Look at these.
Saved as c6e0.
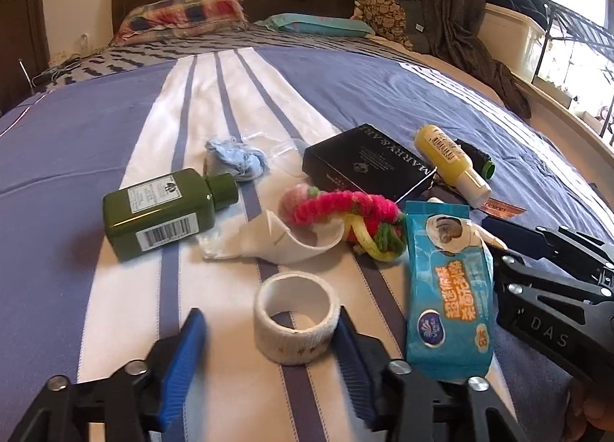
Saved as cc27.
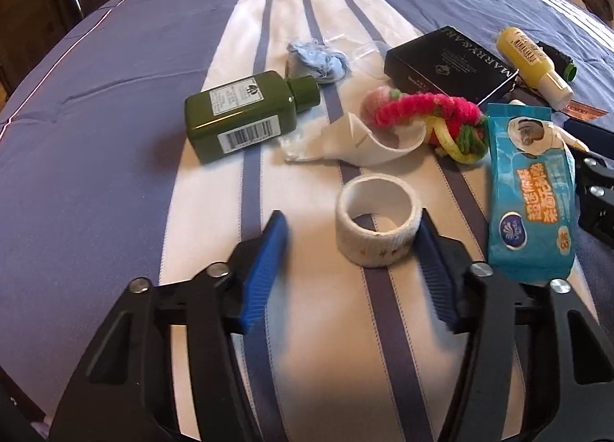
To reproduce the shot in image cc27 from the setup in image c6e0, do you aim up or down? down
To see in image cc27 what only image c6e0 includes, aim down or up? up
